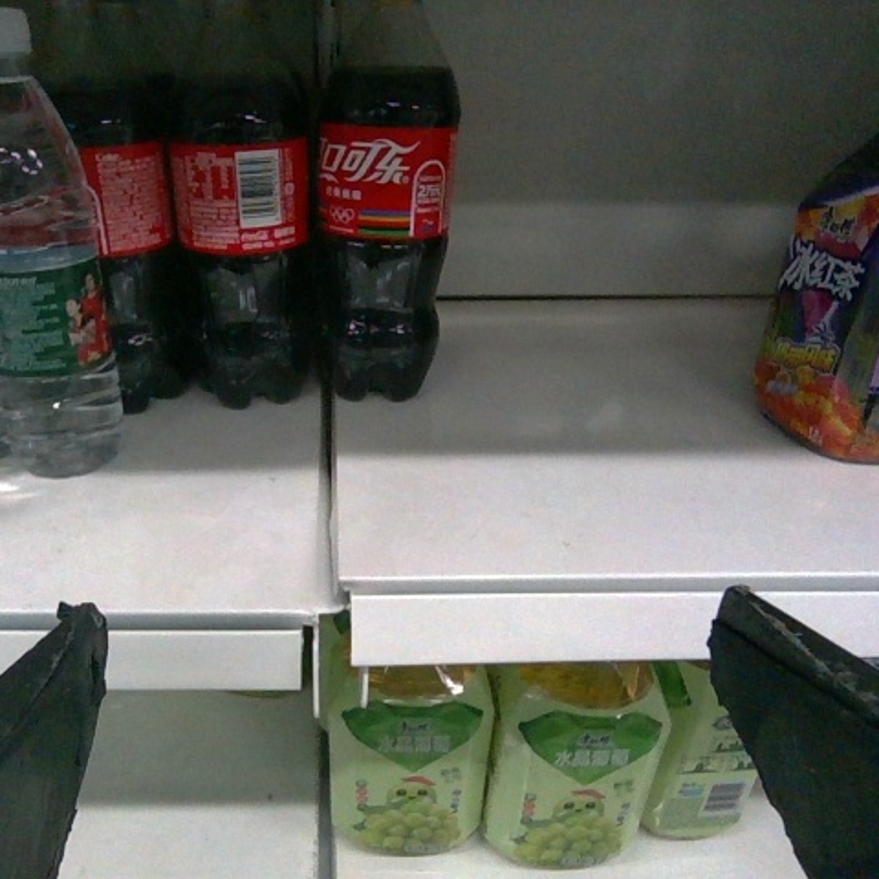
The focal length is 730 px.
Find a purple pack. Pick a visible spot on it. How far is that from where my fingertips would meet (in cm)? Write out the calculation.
Where the fingertips would meet: pixel (403, 622), depth ~ 10.1 cm
Purple pack: pixel (845, 312), depth ~ 37.1 cm
Forward = object depth - fingertip depth = 37.1 - 10.1 = 27.0 cm
Right of the fingertips ~ 25.0 cm
Down from the fingertips ~ -9.8 cm
Straight-line distance = sqrt(forward**2 + right**2 + down**2) = sqrt(27.0**2 + 25.0**2 + (-9.8)**2) = 38.1 cm
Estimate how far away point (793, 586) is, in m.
0.320
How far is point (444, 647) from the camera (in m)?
0.319
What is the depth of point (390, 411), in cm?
45.7
